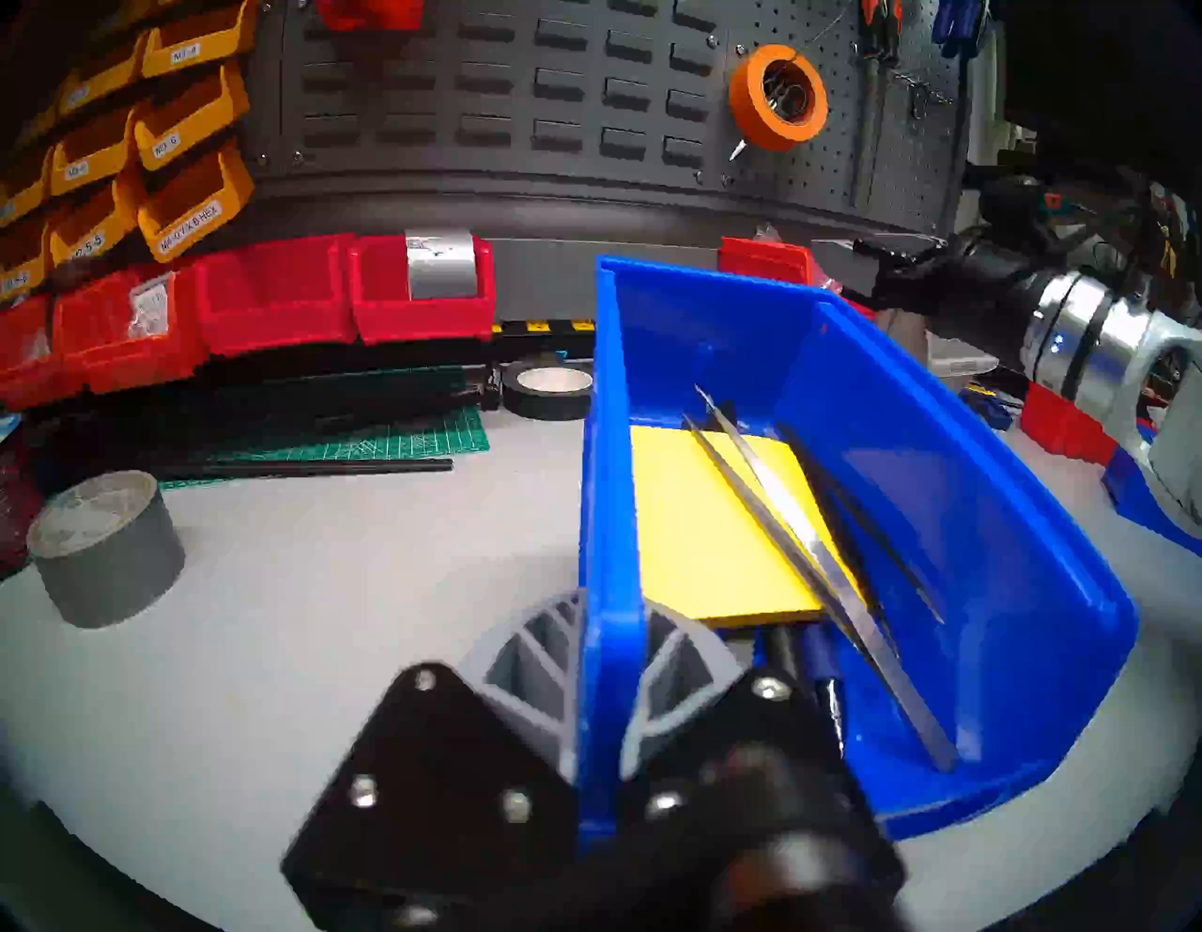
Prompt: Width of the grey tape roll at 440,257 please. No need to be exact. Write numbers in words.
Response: five centimetres

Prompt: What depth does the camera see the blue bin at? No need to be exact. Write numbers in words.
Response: twenty centimetres

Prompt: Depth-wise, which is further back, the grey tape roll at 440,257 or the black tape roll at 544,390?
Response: the black tape roll

